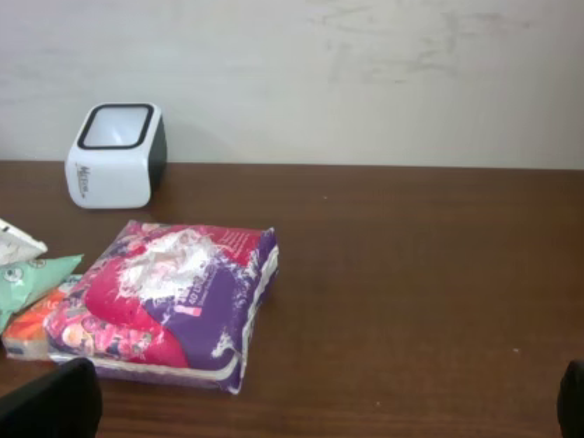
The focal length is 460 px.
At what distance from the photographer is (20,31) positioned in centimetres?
57.6

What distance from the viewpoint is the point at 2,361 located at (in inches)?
13.11

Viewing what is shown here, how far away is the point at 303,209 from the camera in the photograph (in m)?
0.518

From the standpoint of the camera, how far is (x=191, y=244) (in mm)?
339

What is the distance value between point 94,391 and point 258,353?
0.789ft

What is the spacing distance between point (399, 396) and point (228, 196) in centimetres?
33.0

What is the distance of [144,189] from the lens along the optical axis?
1.689 feet

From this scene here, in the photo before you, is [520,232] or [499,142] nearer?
[520,232]

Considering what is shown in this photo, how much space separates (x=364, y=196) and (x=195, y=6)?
0.302m

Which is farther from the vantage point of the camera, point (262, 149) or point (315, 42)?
point (262, 149)

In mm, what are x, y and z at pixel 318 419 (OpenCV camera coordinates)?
(17, 124, 280)

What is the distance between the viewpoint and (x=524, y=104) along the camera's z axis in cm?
56.4

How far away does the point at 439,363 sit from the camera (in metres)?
0.314

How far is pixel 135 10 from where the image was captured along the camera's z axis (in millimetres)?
552

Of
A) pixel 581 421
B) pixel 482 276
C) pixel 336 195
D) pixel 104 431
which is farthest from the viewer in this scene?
pixel 336 195

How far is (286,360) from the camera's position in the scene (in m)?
0.323

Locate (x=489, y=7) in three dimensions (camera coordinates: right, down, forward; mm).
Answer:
(232, -248, 514)

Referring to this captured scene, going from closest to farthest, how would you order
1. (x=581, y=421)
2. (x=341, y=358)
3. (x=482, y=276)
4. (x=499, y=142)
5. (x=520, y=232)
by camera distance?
(x=581, y=421), (x=341, y=358), (x=482, y=276), (x=520, y=232), (x=499, y=142)

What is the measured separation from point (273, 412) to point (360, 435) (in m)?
0.056

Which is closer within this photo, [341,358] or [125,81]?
[341,358]

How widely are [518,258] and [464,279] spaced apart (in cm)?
7.1

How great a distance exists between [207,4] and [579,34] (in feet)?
1.459

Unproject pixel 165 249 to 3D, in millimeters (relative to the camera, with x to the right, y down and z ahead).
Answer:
(-91, 22, 338)
